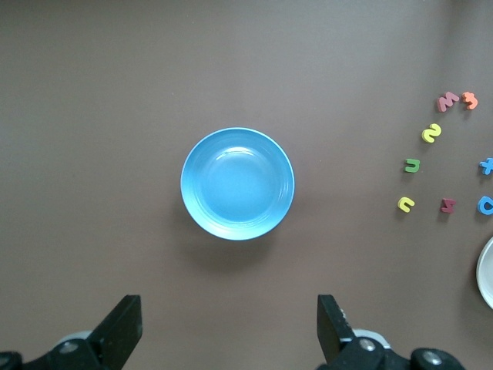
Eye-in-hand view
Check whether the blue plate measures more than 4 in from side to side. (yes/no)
yes

